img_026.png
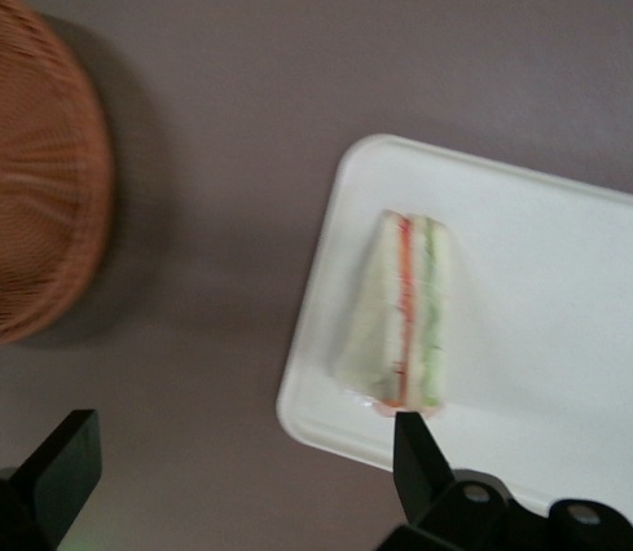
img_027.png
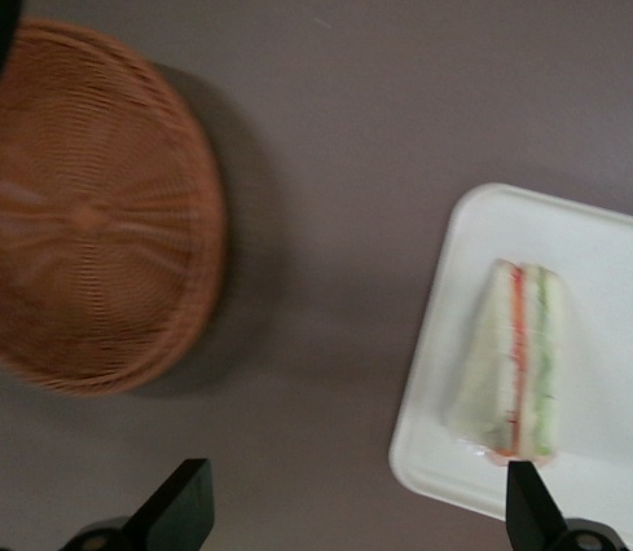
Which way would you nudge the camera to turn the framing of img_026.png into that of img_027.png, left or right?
left

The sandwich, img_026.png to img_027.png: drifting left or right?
right

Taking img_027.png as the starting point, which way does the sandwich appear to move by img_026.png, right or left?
left

